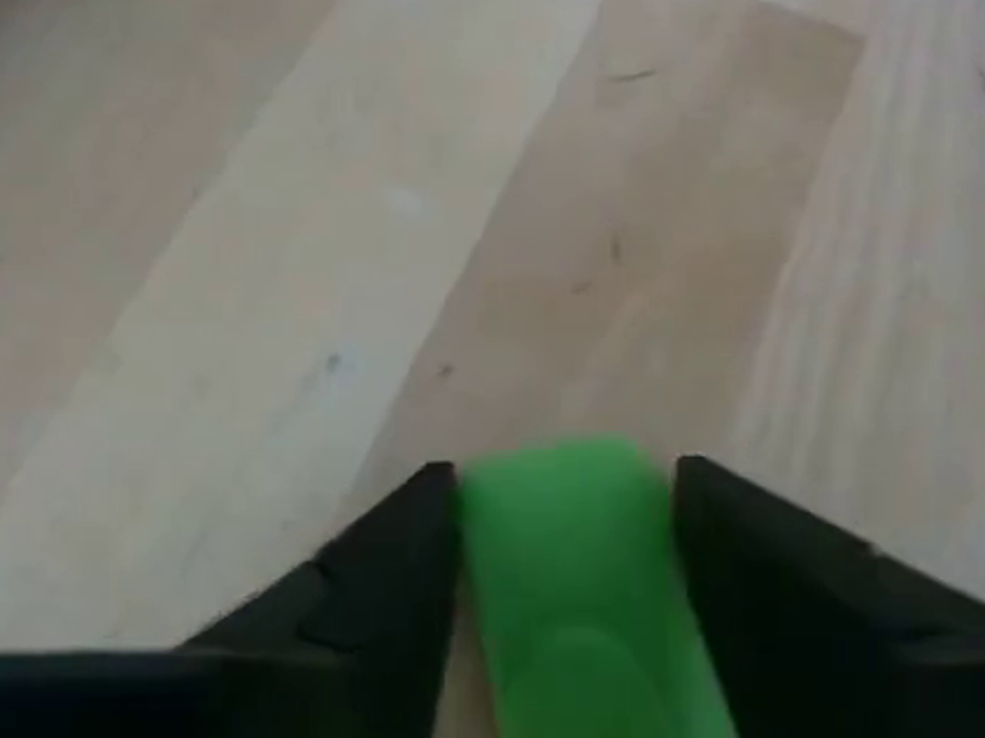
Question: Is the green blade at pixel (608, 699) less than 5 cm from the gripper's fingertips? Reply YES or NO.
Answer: YES

